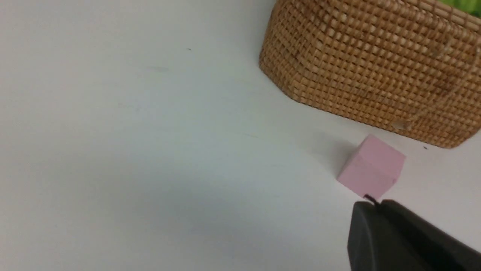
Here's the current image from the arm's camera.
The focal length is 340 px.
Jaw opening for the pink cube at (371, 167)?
1.4 inches
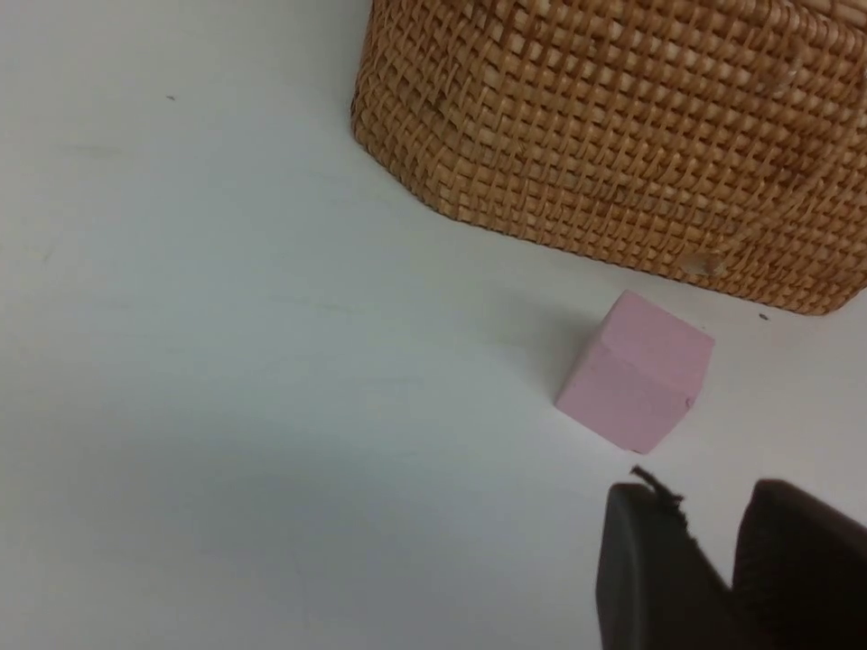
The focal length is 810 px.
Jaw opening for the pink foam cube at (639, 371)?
1.4 inches
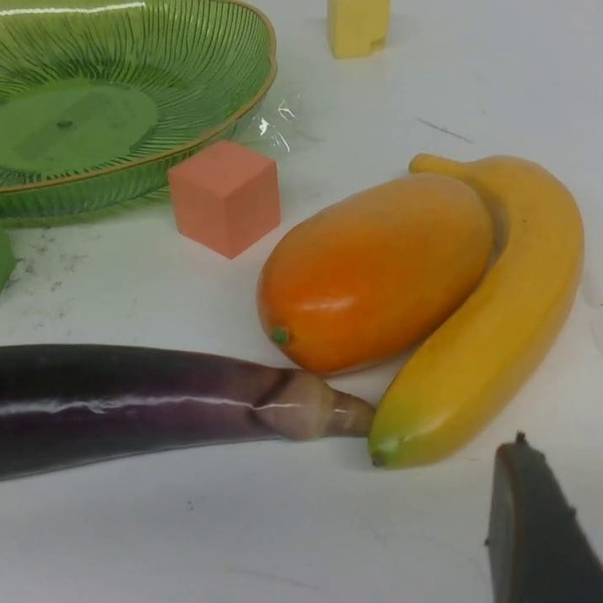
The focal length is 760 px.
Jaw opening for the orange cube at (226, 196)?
2.1 inches
